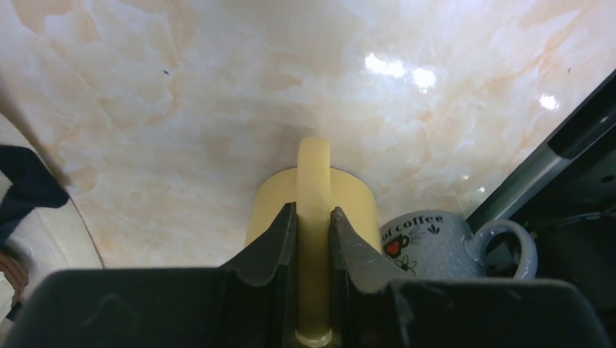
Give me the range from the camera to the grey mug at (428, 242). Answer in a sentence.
The camera sees the grey mug at (428, 242) at a depth of 19.4 centimeters.
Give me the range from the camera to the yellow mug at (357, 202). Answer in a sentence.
The camera sees the yellow mug at (357, 202) at a depth of 17.0 centimeters.
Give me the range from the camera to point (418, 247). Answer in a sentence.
The camera sees point (418, 247) at a depth of 19.4 centimeters.
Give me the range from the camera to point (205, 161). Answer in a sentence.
The camera sees point (205, 161) at a depth of 18.0 centimeters.
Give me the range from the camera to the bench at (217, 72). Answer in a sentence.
The camera sees the bench at (217, 72) at a depth of 14.2 centimeters.
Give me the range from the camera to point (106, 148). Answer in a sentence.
The camera sees point (106, 148) at a depth of 17.5 centimeters.
